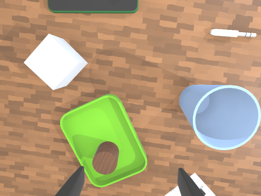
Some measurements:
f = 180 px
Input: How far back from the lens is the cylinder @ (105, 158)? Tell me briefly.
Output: The camera is separated from the cylinder @ (105, 158) by 293 millimetres.
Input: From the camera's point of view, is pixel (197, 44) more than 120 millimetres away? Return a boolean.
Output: True
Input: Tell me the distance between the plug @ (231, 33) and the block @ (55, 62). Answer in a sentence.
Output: Measured in 3D, the distance from the plug @ (231, 33) to the block @ (55, 62) is 271 millimetres.
